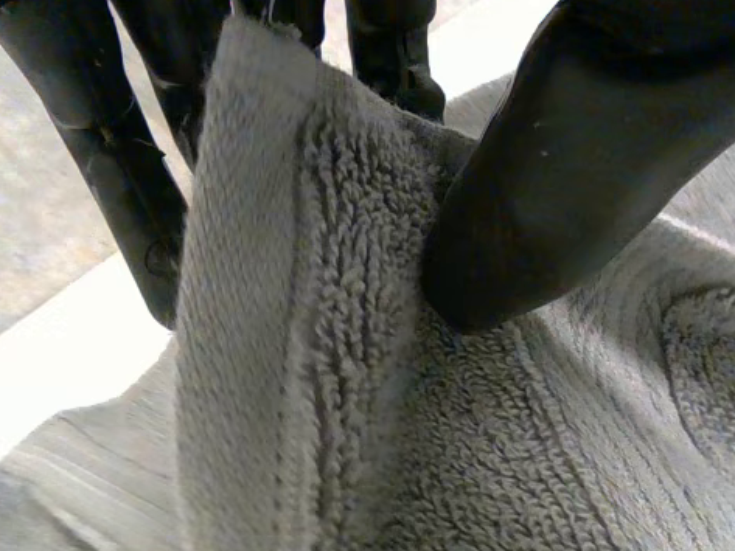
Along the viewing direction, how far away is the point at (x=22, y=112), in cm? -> I'd say 54.1 centimeters.
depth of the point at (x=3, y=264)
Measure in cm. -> That's 54.2 centimeters.
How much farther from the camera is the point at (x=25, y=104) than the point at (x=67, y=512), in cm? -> My estimate is 31.9 centimeters.
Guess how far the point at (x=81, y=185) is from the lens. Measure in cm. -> About 57.8 centimeters.
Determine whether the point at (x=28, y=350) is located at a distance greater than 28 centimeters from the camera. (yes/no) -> yes
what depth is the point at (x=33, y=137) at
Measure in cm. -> The depth is 54.8 centimeters.
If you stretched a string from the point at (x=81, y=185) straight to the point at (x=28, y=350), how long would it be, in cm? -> ~17.1 centimeters
